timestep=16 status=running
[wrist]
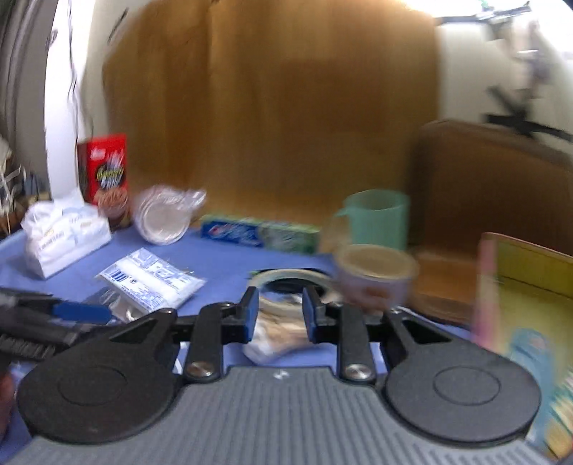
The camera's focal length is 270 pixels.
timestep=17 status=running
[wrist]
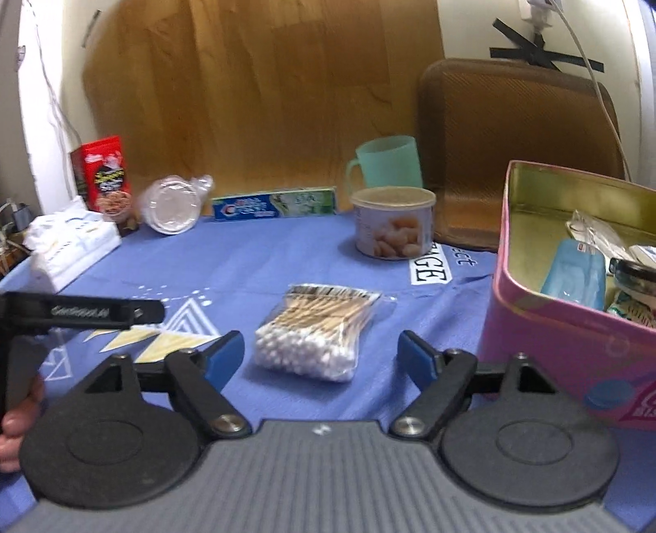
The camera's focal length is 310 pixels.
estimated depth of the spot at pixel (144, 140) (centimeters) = 52.0
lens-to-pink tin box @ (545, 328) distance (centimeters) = 9.6
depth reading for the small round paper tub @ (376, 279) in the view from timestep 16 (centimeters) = 22.6
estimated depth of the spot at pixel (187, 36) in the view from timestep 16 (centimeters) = 40.2
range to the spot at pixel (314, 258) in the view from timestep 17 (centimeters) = 29.5
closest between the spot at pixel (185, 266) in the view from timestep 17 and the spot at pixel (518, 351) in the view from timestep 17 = spot at pixel (518, 351) in the view from timestep 17
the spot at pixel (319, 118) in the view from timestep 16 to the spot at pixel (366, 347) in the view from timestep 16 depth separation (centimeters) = 32.5
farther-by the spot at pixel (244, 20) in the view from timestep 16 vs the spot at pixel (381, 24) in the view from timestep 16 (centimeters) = 6.8
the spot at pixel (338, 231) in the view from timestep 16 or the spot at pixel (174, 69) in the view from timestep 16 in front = spot at pixel (338, 231) in the view from timestep 16
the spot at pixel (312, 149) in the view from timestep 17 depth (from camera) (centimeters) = 46.4
